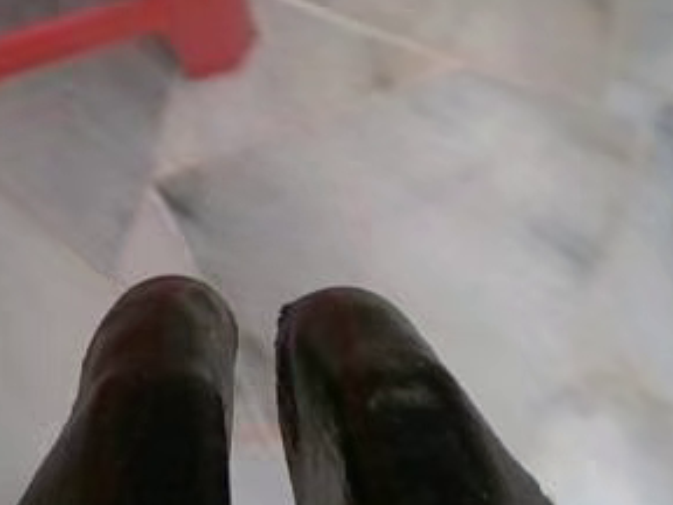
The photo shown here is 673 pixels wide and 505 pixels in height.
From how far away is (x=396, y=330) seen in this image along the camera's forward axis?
84 millimetres

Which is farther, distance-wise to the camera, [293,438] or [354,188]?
[354,188]

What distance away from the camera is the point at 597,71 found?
2.403 ft

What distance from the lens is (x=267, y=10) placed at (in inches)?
27.68

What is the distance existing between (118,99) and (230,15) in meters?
0.126

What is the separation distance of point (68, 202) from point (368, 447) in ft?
2.070

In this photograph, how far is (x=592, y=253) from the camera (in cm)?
70.4

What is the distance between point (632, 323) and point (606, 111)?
0.516 feet

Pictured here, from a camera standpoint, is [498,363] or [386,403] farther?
[498,363]

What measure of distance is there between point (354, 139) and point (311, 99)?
0.042m

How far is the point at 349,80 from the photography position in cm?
70.1

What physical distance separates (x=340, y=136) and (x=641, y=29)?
0.250 metres

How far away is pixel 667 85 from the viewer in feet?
2.425

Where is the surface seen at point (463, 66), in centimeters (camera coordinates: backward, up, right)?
(-71.6, 13.7, 9.1)

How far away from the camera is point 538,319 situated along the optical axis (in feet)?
2.272

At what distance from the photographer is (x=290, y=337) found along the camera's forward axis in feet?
0.303

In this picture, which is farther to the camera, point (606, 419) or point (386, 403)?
point (606, 419)

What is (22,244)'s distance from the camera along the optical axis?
65.7 cm

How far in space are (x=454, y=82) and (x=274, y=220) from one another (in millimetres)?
169

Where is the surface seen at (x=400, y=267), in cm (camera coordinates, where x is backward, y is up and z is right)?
(-68.5, -1.1, 4.4)

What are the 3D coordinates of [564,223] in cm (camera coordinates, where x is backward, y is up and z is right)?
(-70.5, 2.0, 16.1)
